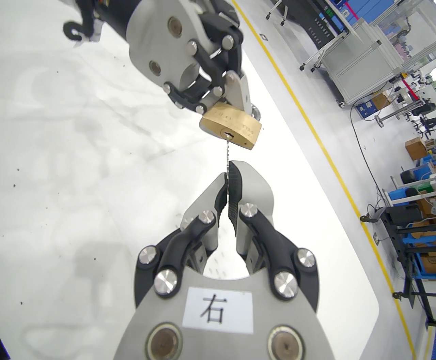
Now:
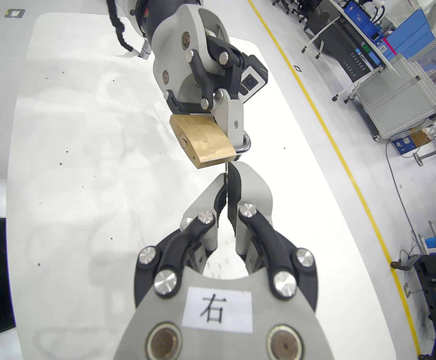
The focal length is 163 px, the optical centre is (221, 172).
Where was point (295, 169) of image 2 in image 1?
[275, 149]
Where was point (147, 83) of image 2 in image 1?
[101, 69]
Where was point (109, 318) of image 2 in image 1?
[113, 338]
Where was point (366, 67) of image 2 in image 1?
[330, 33]
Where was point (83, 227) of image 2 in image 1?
[60, 253]
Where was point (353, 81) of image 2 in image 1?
[318, 48]
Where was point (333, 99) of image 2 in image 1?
[300, 68]
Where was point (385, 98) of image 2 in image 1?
[349, 64]
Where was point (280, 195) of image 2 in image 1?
[264, 177]
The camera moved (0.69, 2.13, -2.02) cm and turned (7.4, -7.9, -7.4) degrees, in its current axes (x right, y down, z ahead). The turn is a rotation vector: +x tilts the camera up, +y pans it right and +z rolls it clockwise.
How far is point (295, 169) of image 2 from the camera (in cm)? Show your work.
In image 1: (275, 149)
Lens distortion: small
With the camera's turn undone = (275, 149) rotated by (-7.4, 7.9, 7.4) degrees = (302, 178)
Shift in y = 178 - 169 = 9 px, too small to triangulate
Depth by eye ≈ 39.1 cm
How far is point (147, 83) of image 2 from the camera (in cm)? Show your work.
In image 1: (101, 69)
Lens distortion: too large to triangulate
Depth by eye ≈ 33.7 cm
